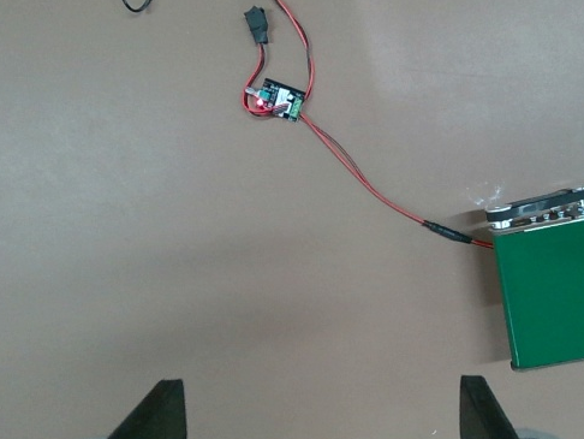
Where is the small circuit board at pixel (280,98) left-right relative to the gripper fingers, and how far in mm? 73 to the left
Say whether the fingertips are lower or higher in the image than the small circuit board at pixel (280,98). Lower
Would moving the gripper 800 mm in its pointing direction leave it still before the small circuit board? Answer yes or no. No
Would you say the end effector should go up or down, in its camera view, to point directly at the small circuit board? up
